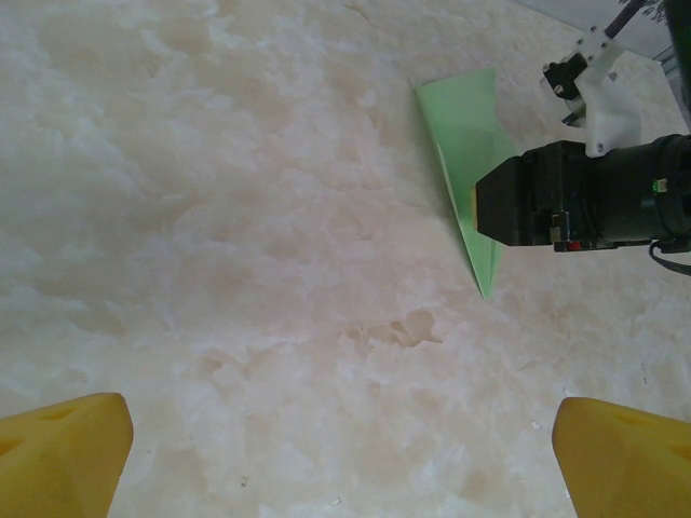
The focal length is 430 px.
Question: does the camera sit more than 300 millimeters from the plane @ (470, 140)
(Y/N)
Answer: Y

Question: In terms of distance to the camera, which is greater: the spot at (46, 492) or the spot at (635, 124)?
Answer: The spot at (635, 124) is further away.

Question: How far off is the spot at (183, 311) from whoever took this picture?
Answer: It's 249 millimeters away.

Question: Range to the spot at (367, 155)?
Answer: It's 352 millimeters away.

Question: The spot at (183, 311) from the plane @ (470, 140), distance?
Answer: Estimated: 300 millimeters.

Question: The spot at (200, 75) is how far from the camera?
Answer: Approximately 308 millimeters.

